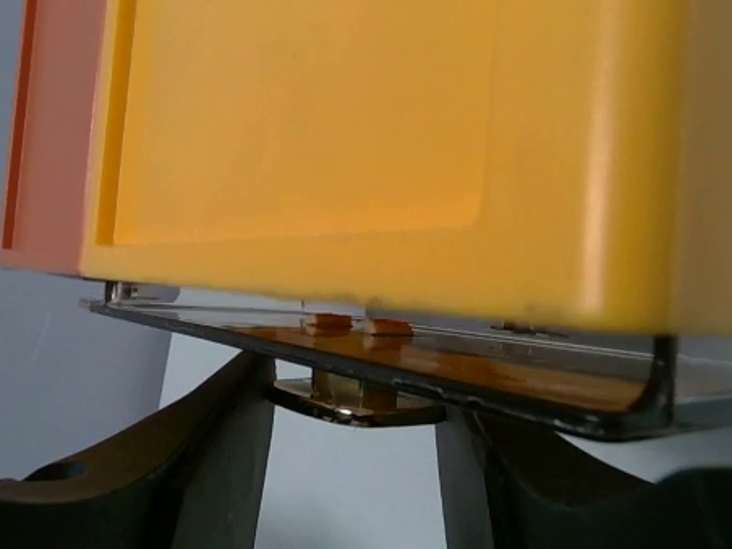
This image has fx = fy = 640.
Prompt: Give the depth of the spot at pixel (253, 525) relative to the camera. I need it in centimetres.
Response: I'd estimate 12.5 centimetres.

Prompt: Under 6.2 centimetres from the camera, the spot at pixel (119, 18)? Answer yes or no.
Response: no

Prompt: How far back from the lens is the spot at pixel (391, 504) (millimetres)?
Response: Approximately 412 millimetres.

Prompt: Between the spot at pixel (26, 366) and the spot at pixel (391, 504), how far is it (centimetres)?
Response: About 51.3 centimetres, straight-line.

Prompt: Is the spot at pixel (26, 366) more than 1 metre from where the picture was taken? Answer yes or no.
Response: no

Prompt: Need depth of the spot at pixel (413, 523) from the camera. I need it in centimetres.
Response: I'd estimate 39.2 centimetres.

